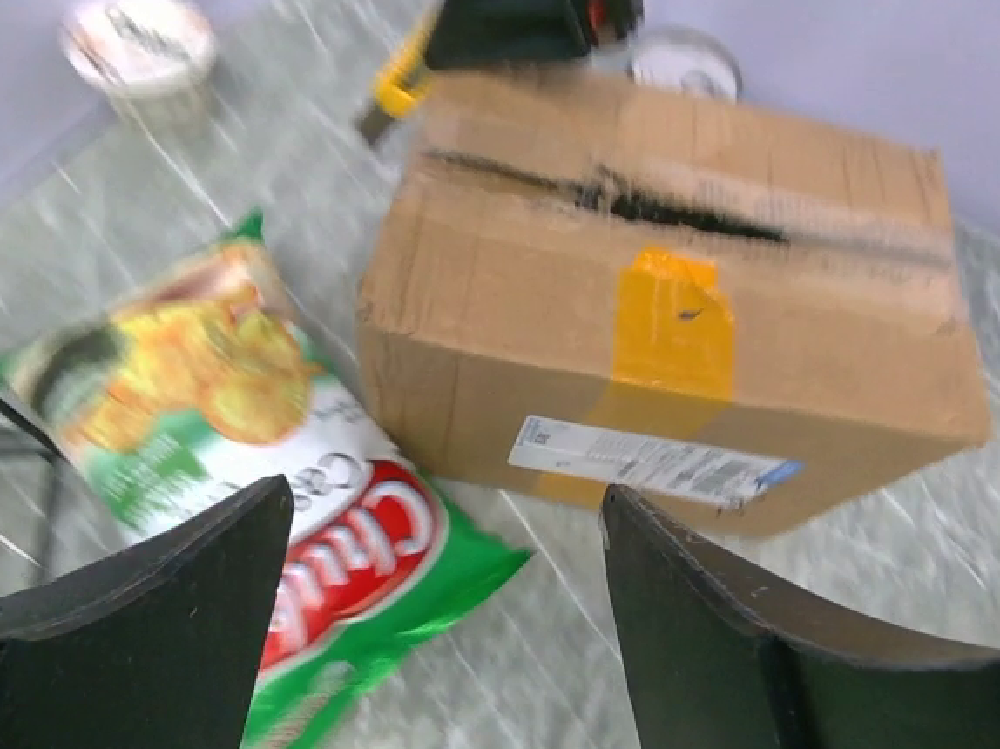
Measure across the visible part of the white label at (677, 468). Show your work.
Physical span ≈ 12.8 cm
Edges: (516, 440), (773, 486)
Span in the image = √((773 − 516)² + (486 − 440)²) = 261 px
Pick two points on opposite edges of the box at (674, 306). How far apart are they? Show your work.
Physical span ≈ 24.8 cm
Edges: (378, 245), (980, 370)
Span in the image = √((980 − 378)² + (370 − 245)²) = 615 px
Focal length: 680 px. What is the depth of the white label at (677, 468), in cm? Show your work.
Distance = focal length × physical span ÷ span in the image = 680 × 12.8 ÷ 261 = 33.3 cm
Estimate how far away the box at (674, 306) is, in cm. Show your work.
Distance = focal length × physical span ÷ span in the image = 680 × 24.8 ÷ 615 = 27.4 cm
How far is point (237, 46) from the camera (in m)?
0.541
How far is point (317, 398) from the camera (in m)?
0.347
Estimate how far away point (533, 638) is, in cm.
38.9
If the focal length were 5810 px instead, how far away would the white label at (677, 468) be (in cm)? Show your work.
Distance = focal length × physical span ÷ span in the image = 5810 × 12.8 ÷ 261 = 284.9 cm
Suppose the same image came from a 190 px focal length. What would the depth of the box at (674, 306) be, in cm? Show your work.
Distance = focal length × physical span ÷ span in the image = 190 × 24.8 ÷ 615 = 7.7 cm
